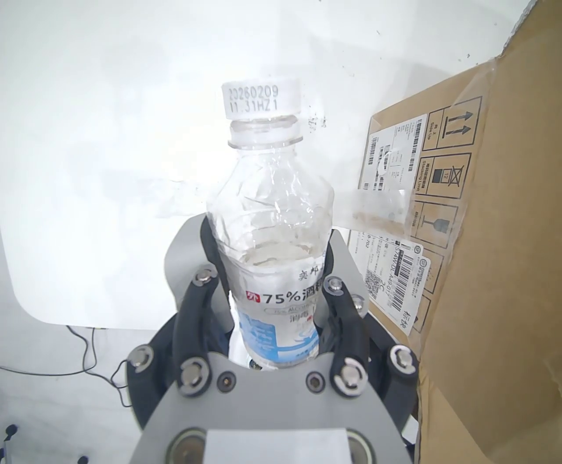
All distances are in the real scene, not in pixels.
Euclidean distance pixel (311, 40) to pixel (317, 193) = 10.4 inches
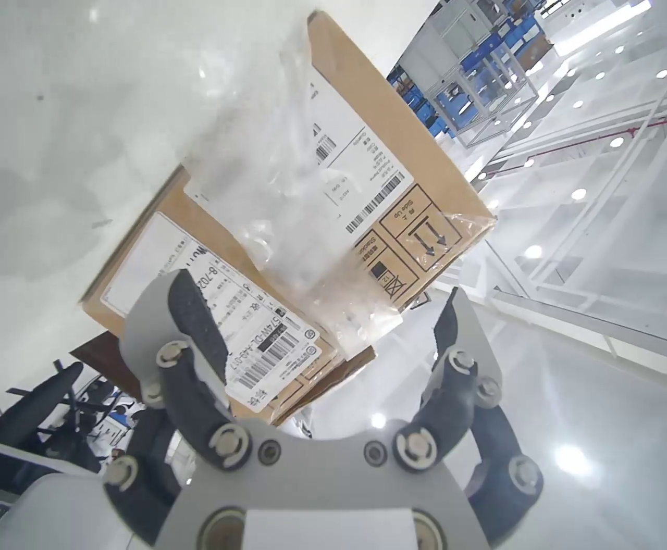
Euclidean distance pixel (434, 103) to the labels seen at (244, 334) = 220.0 inches
